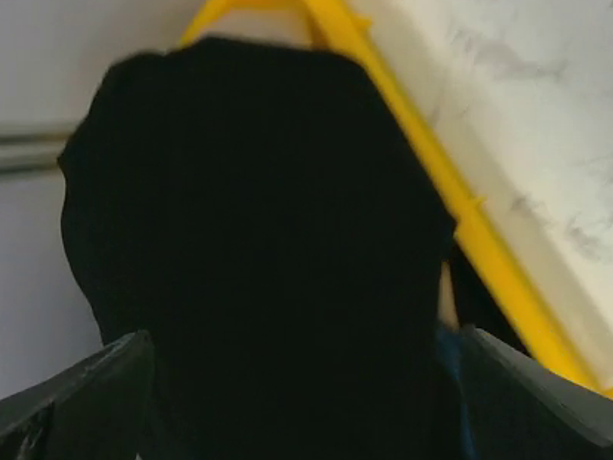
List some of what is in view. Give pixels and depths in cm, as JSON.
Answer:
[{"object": "yellow bin", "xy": [419, 129], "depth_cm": 29.8}, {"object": "bunched black t-shirt", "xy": [258, 234], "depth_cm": 26.0}]

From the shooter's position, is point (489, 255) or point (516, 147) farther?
point (516, 147)

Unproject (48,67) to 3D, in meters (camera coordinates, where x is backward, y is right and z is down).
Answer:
(-0.373, -0.164, -0.103)

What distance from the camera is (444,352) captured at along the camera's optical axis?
290 millimetres

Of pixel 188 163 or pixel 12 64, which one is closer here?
pixel 188 163

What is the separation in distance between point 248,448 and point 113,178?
148mm

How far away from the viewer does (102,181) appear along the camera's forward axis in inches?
11.72

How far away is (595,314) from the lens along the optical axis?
31.4 centimetres

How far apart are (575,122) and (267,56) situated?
0.16m

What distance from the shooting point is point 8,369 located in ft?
1.13

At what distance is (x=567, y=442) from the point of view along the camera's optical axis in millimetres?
81

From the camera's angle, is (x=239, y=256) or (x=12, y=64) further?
(x=12, y=64)

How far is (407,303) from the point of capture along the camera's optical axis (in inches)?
9.63

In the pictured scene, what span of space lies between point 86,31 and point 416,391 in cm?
29.2

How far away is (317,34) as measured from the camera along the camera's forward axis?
0.32 meters

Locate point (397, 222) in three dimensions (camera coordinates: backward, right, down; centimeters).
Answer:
(-25.4, 4.0, -0.3)

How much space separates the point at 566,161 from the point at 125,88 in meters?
0.24

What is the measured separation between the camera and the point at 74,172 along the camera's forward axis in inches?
12.44
